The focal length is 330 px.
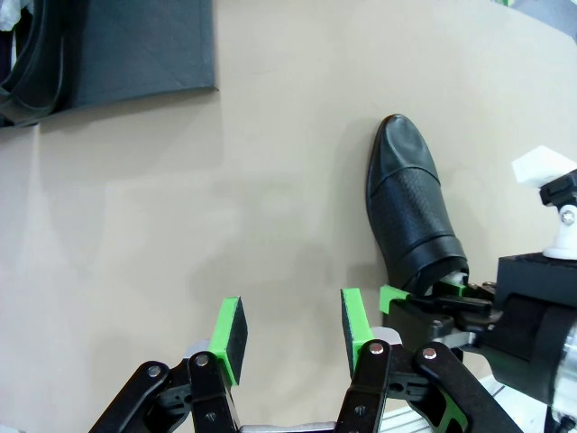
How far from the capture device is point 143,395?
0.08m

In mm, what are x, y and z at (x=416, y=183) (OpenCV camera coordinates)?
(126, -38, 309)

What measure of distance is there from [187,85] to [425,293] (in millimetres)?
281

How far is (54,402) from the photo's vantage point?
29.6cm

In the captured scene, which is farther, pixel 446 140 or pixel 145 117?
pixel 446 140

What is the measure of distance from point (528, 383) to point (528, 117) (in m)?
0.42

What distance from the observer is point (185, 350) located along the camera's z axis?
325 mm

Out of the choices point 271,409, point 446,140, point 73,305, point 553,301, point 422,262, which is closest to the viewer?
point 553,301

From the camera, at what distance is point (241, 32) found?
32.6 cm

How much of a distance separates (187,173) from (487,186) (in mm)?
372

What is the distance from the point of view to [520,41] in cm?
39.4

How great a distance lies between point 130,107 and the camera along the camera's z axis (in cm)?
30.9

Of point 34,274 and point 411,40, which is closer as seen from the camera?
point 34,274

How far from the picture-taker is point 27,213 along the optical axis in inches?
11.46

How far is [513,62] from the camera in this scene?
1.278 feet

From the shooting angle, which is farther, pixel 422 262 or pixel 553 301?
pixel 422 262

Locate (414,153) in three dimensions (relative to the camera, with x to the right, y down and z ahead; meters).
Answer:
(0.131, -0.071, 0.322)

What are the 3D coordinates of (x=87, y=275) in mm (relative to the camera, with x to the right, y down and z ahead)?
(-219, 59, 306)

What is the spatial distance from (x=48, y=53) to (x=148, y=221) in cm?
19.5

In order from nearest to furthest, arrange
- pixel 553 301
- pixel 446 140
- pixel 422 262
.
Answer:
pixel 553 301 → pixel 422 262 → pixel 446 140

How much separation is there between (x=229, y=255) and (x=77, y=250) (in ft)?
0.56

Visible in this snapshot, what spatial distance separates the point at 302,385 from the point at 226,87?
343mm

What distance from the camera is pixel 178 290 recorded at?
323mm
